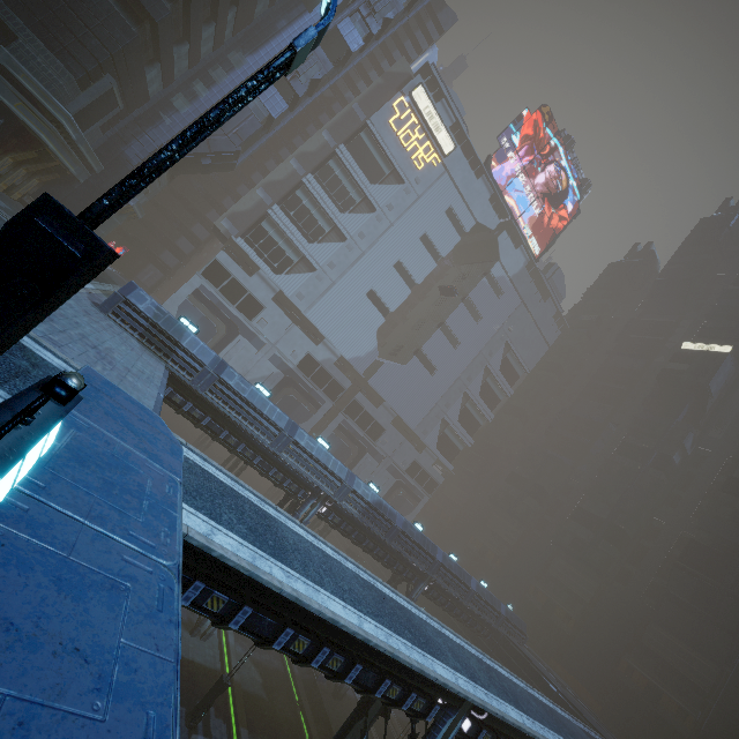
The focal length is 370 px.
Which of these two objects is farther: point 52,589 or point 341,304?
point 341,304

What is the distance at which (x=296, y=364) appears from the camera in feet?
161

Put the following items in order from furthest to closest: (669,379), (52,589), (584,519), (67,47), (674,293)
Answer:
(674,293) → (669,379) → (584,519) → (67,47) → (52,589)

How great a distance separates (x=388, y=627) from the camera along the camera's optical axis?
439 inches

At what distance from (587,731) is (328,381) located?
133 feet

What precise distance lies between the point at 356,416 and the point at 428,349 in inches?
613

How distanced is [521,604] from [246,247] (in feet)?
194

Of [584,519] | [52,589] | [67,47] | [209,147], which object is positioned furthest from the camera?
[584,519]

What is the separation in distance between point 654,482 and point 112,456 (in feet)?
201

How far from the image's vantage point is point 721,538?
4081 centimetres

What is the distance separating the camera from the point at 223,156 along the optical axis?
37.9 m

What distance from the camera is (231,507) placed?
963cm

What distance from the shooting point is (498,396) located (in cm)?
6750

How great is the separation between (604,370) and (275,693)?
2714 inches

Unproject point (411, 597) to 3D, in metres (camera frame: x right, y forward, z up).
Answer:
(3.55, 31.09, -19.19)

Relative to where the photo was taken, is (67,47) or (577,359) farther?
(577,359)

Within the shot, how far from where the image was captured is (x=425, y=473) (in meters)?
62.7

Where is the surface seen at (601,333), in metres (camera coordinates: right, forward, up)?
(47.42, 75.69, 7.45)

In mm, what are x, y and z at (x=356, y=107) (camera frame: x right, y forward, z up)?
(-1797, 50000, 35391)

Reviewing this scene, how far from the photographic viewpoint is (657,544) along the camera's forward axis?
46.3 m

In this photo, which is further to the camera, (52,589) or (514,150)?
(514,150)

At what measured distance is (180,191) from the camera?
5241 centimetres

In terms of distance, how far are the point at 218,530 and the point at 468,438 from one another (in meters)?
61.4
